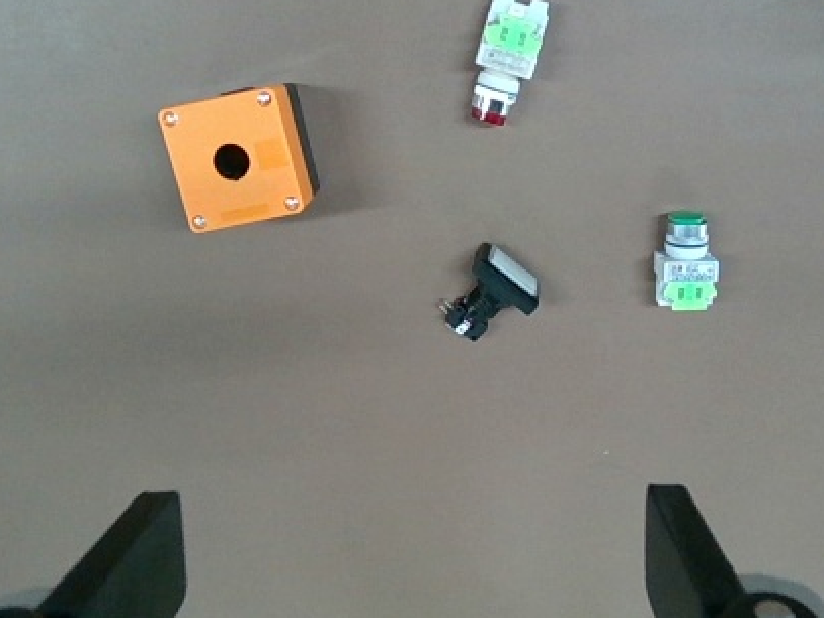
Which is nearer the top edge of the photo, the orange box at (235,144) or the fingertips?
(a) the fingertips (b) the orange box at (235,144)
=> b
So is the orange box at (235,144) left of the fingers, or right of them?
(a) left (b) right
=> a
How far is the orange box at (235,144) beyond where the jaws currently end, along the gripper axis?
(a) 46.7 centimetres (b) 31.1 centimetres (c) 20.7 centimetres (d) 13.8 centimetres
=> b
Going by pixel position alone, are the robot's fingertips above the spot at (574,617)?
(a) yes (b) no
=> a
